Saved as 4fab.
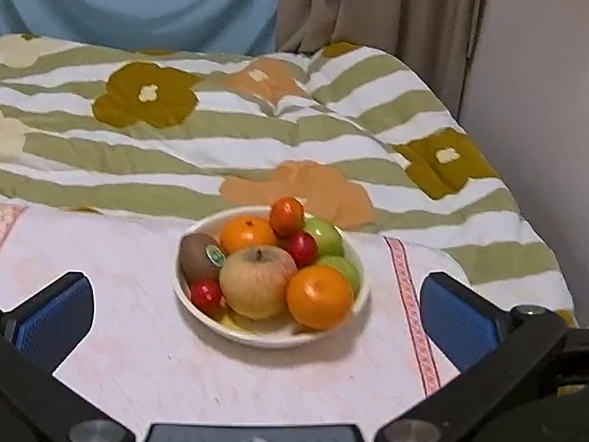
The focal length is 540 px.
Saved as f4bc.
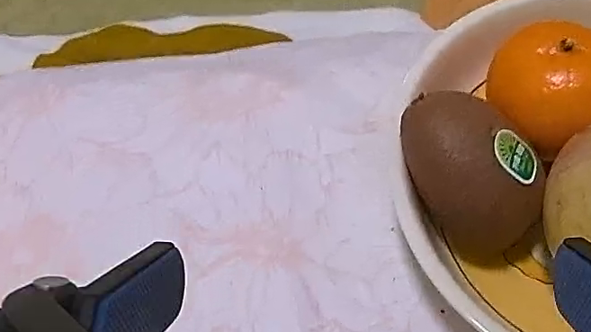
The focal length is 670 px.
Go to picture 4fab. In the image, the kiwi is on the left.
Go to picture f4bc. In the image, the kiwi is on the right.
